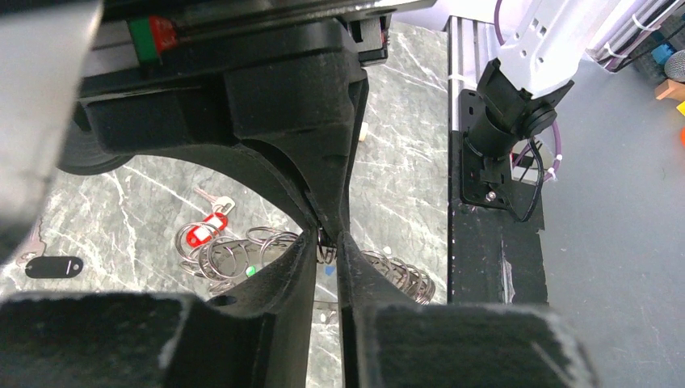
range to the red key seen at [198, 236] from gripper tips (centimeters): 28
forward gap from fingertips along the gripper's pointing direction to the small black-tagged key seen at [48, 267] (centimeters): 8
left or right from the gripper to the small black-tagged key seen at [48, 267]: left
